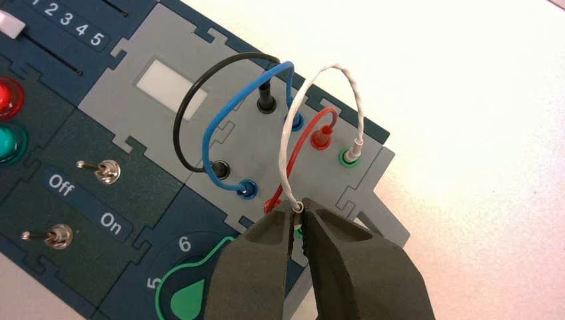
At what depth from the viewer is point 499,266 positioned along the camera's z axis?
0.266m

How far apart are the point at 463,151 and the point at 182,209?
0.269 meters

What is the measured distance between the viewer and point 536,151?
0.916ft

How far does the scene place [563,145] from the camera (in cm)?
27.9

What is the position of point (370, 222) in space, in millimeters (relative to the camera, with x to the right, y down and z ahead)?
(62, 41, 191)

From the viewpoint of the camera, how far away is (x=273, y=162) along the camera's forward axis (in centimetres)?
19.5

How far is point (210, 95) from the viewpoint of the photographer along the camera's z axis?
203mm

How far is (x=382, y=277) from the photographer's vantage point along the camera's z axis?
0.071m

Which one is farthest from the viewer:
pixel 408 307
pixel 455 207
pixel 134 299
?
pixel 455 207

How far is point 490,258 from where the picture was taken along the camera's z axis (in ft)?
0.876

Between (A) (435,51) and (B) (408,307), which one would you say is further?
(A) (435,51)

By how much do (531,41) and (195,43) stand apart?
33.8cm

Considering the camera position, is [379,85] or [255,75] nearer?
[255,75]

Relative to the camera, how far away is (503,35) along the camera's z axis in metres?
0.295

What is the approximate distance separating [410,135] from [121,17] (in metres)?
0.274

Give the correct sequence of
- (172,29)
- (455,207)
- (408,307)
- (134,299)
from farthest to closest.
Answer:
(455,207)
(172,29)
(134,299)
(408,307)

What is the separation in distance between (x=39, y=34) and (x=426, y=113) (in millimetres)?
341

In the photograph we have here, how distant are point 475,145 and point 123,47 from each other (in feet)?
1.076

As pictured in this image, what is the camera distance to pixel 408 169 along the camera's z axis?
0.280 meters

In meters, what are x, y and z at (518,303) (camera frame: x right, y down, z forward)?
(0.223, 0.131, 0.261)

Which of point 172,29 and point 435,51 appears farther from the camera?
point 435,51

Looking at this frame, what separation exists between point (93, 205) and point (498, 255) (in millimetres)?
350

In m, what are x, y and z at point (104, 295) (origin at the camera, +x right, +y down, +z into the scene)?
(-0.115, 0.089, 0.187)
